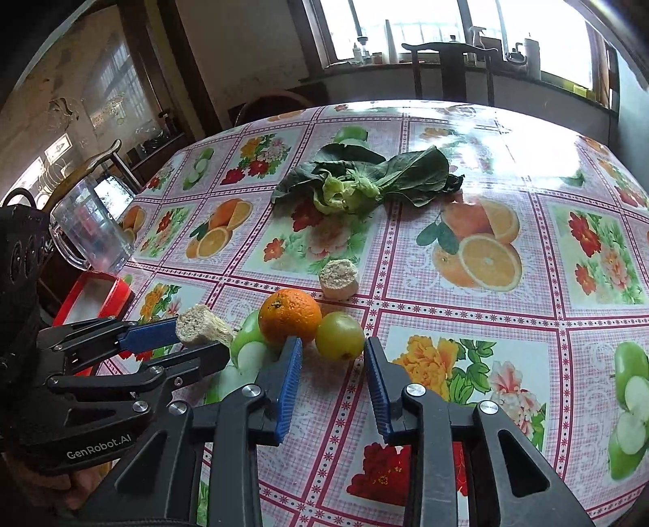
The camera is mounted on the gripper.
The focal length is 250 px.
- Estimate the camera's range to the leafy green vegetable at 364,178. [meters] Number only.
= 0.186
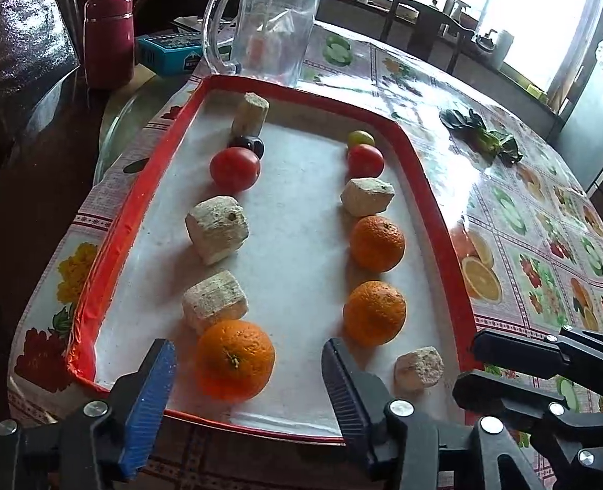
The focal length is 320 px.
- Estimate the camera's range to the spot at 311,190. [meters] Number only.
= 0.248
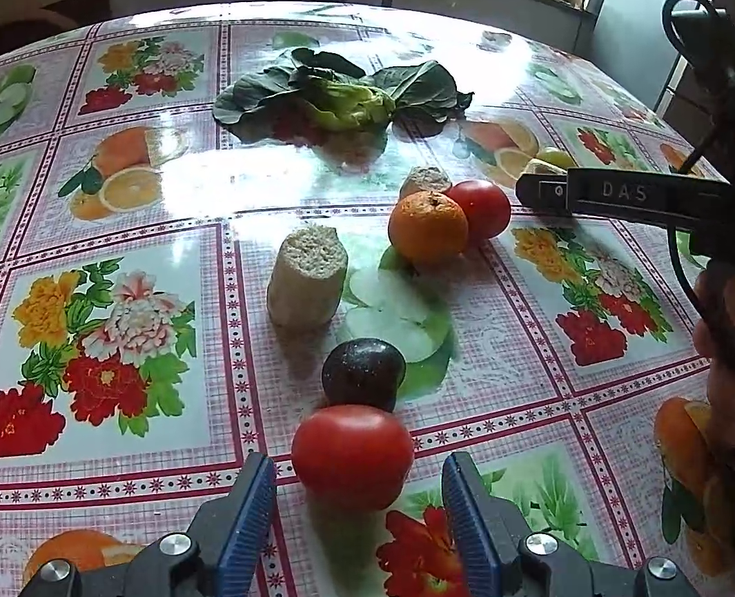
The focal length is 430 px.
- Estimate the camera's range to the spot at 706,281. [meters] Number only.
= 0.140
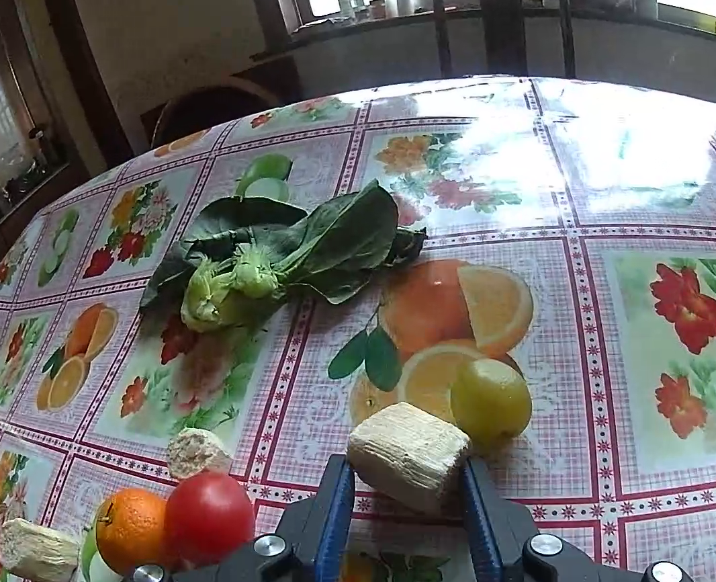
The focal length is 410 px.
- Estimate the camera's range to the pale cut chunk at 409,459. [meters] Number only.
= 0.102
